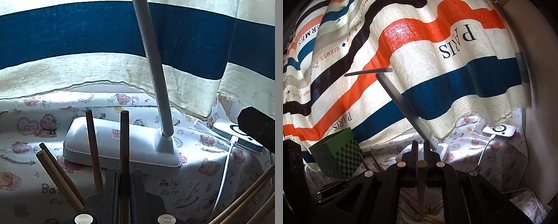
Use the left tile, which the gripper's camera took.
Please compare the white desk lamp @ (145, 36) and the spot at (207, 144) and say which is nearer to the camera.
The white desk lamp @ (145, 36).
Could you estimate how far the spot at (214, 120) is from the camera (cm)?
40.5 centimetres.
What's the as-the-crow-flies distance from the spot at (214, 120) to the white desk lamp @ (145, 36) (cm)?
25.2 centimetres.
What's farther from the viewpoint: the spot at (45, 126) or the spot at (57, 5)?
The spot at (45, 126).
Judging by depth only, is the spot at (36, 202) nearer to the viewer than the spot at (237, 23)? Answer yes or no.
Yes.
